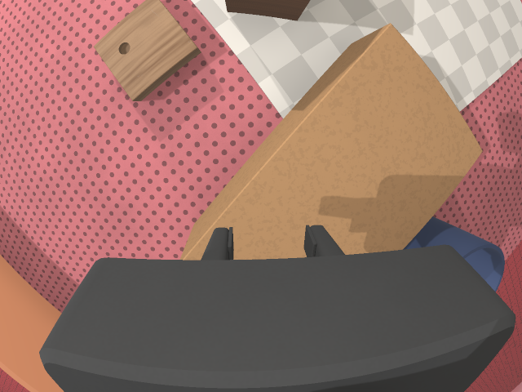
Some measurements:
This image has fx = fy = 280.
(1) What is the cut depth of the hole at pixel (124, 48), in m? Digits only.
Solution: 0.004
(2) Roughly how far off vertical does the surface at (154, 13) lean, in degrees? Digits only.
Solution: 90
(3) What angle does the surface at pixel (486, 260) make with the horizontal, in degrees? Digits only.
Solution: 83
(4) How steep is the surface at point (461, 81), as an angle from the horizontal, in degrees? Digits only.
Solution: 0
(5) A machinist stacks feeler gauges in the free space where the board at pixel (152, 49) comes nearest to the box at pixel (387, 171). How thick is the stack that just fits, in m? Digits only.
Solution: 0.087
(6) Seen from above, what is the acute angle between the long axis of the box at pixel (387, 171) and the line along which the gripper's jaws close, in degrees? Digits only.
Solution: 49
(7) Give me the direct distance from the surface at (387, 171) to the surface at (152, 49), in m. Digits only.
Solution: 0.190
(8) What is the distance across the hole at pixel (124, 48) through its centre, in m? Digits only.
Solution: 0.010
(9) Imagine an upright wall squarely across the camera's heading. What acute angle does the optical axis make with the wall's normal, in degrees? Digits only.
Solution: 72
